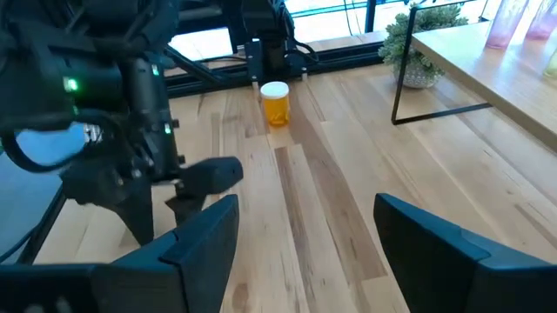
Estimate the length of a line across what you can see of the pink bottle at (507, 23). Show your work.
Physical size ≈ 2.5 cm
Opposite edges: (495, 17), (516, 27)
Size in the image = sqrt((516 - 495)^2 + (27 - 17)^2) = 23 px
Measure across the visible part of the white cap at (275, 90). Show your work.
Physical size ≈ 4.5 cm
Opposite edges: (260, 90), (288, 90)
Size in the image = 288 - 260 = 28 px
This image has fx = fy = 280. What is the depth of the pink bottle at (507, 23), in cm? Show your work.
Depth = focal length * physical size / size in the image = 280 * 2.5 / 23 = 30.4 cm
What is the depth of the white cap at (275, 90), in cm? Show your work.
Depth = focal length * physical size / size in the image = 280 * 4.5 / 28 = 45.0 cm
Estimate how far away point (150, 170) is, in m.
0.233
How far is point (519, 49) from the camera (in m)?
0.312
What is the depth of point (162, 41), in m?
0.249
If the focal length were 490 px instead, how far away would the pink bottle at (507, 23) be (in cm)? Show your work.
Depth = focal length * physical size / size in the image = 490 * 2.5 / 23 = 53.3 cm
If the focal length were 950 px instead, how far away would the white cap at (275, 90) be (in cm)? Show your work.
Depth = focal length * physical size / size in the image = 950 * 4.5 / 28 = 152.7 cm
